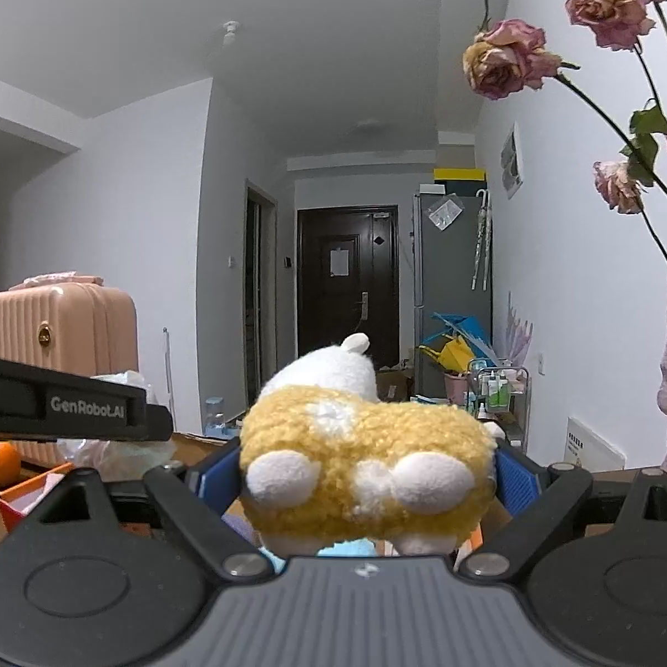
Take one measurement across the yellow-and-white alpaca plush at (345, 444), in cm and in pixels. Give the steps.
Physical span ~ 7.7 cm
Endpoints: (241, 445), (495, 443)
Span in pixels = sqrt((495 - 241)**2 + (445 - 443)**2) = 254 px
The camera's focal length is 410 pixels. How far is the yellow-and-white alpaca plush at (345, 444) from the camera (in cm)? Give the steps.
Depth = focal length * physical span / span in pixels = 410 * 7.7 / 254 = 12.4 cm
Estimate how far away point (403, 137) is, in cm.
383.0
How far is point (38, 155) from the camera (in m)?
2.686
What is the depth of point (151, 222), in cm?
257.3
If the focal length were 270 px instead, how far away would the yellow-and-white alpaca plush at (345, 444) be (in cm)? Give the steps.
Depth = focal length * physical span / span in pixels = 270 * 7.7 / 254 = 8.2 cm
